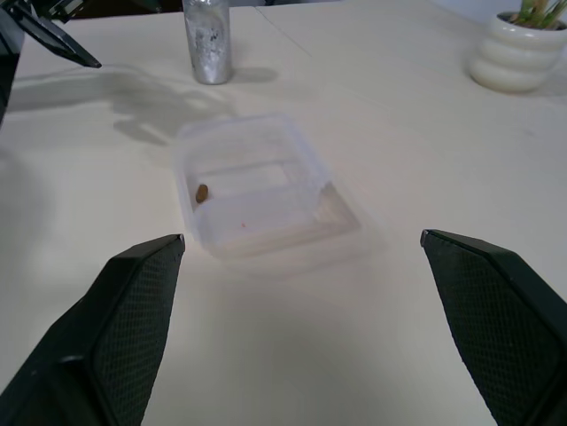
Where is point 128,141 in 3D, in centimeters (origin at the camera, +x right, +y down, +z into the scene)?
(-15.4, -7.2, 36.2)

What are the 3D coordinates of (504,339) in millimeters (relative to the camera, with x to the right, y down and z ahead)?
(44, 25, 67)

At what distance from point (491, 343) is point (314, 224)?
0.709 ft

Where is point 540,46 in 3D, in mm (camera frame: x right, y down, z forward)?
(326, -204, 429)

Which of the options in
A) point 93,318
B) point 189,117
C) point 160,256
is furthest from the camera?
point 189,117

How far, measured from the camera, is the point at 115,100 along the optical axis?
0.419 metres

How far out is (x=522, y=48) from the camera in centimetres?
44.0

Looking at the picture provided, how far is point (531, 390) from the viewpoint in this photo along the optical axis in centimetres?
6.1

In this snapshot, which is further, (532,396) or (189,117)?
(189,117)

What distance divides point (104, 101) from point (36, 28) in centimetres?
12.6

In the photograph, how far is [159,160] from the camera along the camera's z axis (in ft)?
1.122

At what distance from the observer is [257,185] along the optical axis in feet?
1.040

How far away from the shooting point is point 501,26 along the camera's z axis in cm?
44.4

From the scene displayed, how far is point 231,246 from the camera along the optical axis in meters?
0.266

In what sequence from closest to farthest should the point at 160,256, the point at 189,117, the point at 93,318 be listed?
the point at 93,318, the point at 160,256, the point at 189,117

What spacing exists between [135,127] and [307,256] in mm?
246

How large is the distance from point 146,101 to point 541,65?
49.9 centimetres

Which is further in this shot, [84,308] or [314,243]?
[314,243]

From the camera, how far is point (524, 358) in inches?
2.46

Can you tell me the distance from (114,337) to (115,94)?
44.0cm

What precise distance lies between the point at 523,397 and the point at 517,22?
1.781 feet

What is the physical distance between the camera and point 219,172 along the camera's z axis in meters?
0.328

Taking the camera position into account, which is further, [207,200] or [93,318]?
[207,200]
